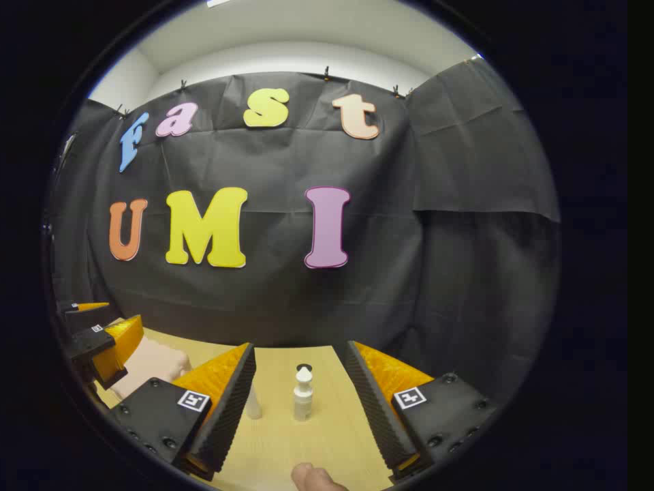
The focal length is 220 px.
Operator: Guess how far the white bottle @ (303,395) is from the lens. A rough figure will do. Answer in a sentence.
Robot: From where the picture was taken, the white bottle @ (303,395) is about 0.36m away.
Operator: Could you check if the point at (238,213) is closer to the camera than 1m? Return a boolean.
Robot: true
